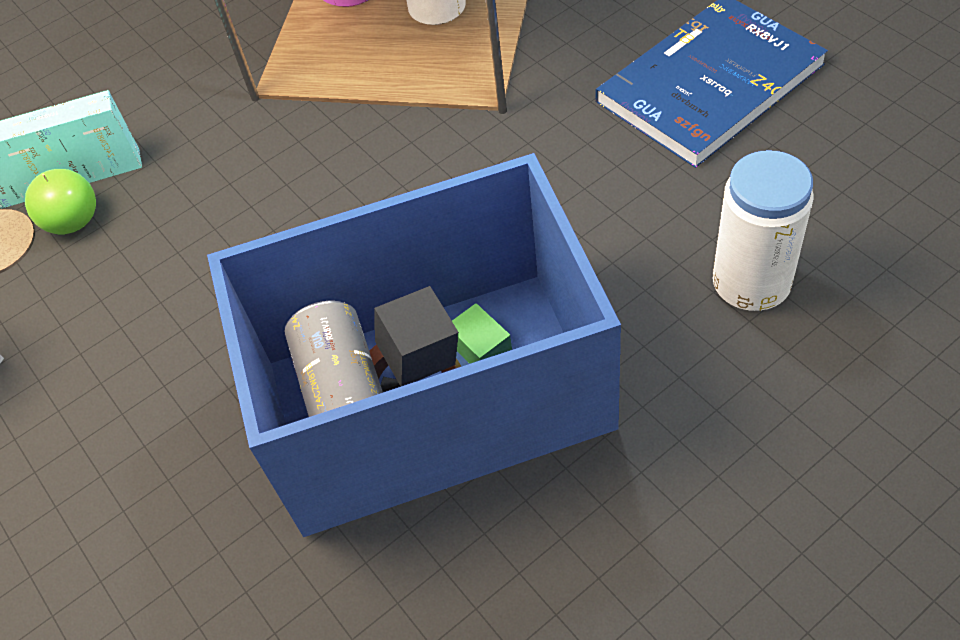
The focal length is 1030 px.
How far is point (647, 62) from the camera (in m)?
1.187
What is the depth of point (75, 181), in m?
1.116
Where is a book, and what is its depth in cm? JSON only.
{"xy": [710, 79], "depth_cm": 116.1}
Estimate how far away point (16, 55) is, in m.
1.342
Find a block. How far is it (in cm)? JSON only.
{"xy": [480, 335], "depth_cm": 97.4}
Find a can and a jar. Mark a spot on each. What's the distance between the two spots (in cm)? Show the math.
Can: at (330, 356), depth: about 87.0 cm
Jar: at (762, 229), depth: about 89.8 cm
Gap in the image plane: about 38.8 cm
Depth gap = 89.8 - 87.0 = 2.8 cm
Distance = sqrt(gap in the image plane^2 + depth gap^2) = sqrt(38.8^2 + 2.8^2) = 38.9 cm
